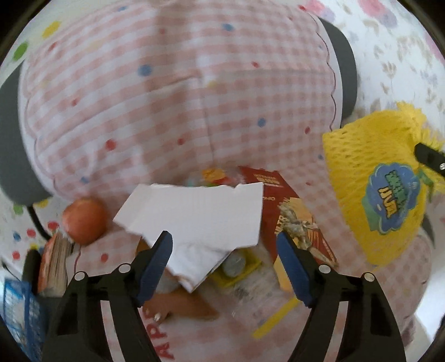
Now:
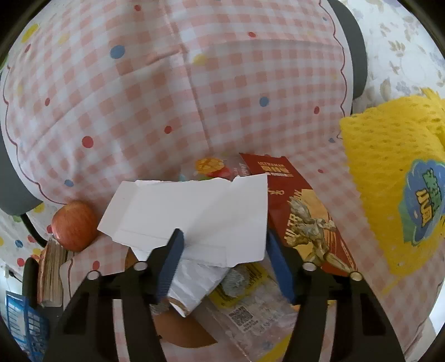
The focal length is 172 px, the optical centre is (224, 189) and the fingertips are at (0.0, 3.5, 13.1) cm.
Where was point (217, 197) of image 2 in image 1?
[220, 201]
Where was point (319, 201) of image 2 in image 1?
[305, 207]
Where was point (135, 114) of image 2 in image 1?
[155, 125]
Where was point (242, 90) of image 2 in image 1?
[244, 111]
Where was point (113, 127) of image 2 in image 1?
[135, 135]
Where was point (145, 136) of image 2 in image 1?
[161, 145]
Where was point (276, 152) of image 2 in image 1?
[270, 166]
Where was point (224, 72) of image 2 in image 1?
[230, 96]
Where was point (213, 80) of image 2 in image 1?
[221, 102]
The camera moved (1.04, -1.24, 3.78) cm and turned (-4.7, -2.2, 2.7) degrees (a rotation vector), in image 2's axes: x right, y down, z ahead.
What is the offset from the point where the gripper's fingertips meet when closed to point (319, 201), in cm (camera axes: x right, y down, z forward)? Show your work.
Same point in image 1: (305, 207)
Lens distortion: significant, but it mostly cancels in the depth
With the camera's turn undone = (305, 207) rotated by (4.7, 2.2, -2.7) degrees = (313, 189)
Shift in y = 189 - 201 = -12 px
Pixels from centre = 189 - 189 = 0 px
Depth = (focal length * move down - pixels from centre * move ahead) / shift = (172 * (-1.24) - 0 * 3.78) / (-12) = (-213.28 - 0) / (-12) = -213.28 / (-12) = 17.8 cm
Right of the camera: about 11.1 cm
Down from the camera: about 1.3 cm
From the fingertips = (right, down, depth) - fingertips = (11.1, 1.3, 17.8) - (0.0, 3.5, 13.1) = (11.1, -2.2, 4.7) cm
Between the fingers? no
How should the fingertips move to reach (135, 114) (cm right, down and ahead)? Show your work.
Same point in image 1: (155, 125)
Lens distortion: too large to triangulate
Depth by eye: about 14.7 cm
Right of the camera: about -9.1 cm
Down from the camera: about -7.8 cm
From the fingertips = (right, down, depth) - fingertips = (-9.1, -7.8, 14.7) - (0.0, 3.5, 13.1) = (-9.1, -11.3, 1.6) cm
Between the fingers? no
